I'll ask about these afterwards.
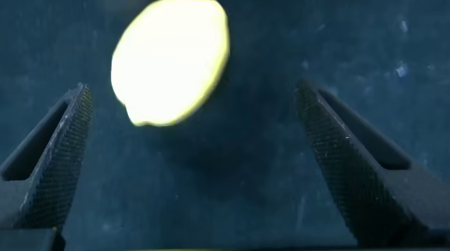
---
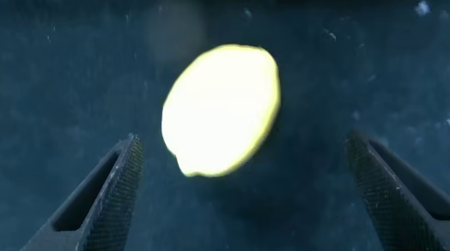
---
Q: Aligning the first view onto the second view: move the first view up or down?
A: Down.
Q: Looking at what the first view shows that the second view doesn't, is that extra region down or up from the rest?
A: Down.
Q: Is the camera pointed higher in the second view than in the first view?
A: Yes.
